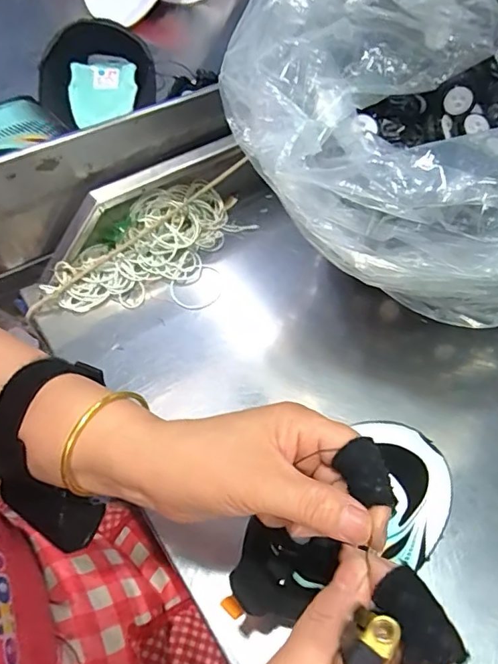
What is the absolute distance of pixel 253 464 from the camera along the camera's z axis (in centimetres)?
23.6

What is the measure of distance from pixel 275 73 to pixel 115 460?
254mm

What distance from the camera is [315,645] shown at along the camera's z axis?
0.622ft

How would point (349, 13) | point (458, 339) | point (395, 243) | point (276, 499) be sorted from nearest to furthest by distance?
point (276, 499) → point (395, 243) → point (349, 13) → point (458, 339)

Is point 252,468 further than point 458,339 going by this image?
No

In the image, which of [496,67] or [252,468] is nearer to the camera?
[252,468]

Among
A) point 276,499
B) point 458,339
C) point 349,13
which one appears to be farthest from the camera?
point 458,339

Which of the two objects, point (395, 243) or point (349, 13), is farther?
point (349, 13)

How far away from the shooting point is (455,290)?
0.333m

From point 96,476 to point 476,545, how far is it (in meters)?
0.271

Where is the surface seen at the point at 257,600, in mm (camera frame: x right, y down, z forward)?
(7, 155, 283)

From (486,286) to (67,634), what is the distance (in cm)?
35.5

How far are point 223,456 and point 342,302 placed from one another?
298 mm

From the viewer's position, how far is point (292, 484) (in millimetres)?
232

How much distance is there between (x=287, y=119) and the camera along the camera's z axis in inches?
12.76

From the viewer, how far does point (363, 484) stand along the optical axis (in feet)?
0.765

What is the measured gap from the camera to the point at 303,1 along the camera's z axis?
1.116 feet

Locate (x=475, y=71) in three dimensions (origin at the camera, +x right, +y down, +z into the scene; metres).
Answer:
(0.163, -0.183, 0.353)

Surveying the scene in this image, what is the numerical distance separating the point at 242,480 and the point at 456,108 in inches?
11.94

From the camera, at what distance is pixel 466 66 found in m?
0.348

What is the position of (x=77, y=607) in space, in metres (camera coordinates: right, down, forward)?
(-0.112, 0.186, 0.344)

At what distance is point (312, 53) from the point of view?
1.116 ft

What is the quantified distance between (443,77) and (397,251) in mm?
140
